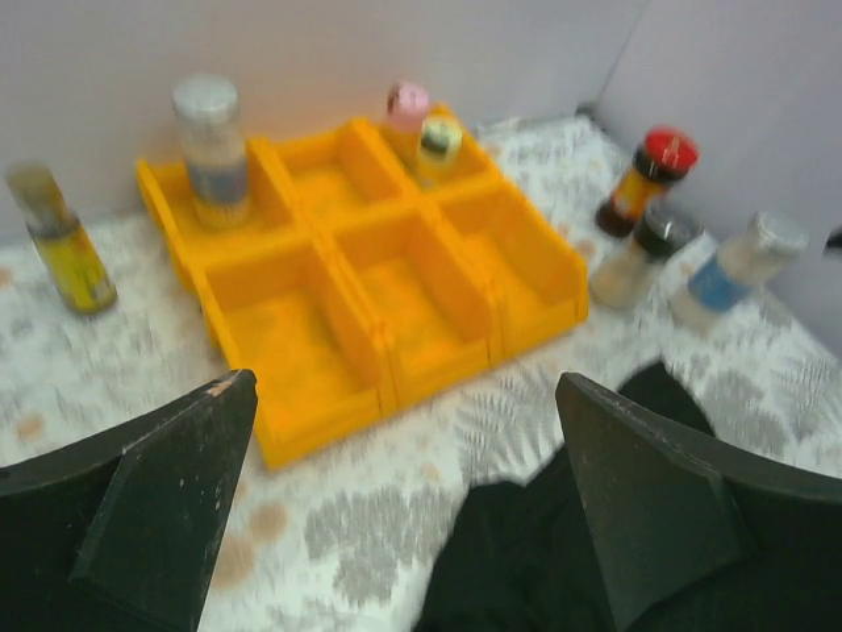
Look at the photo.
How wide should I open the fingers to get around the silver-lidded jar at (205,99)? 5.7 cm
Which is nearer to the camera, would you say: the silver-lidded jar at (205,99) or the orange tray at (363,250)? The silver-lidded jar
How wide is the pink lid at (408,102), so I know how far to open the claw? 5.0 cm
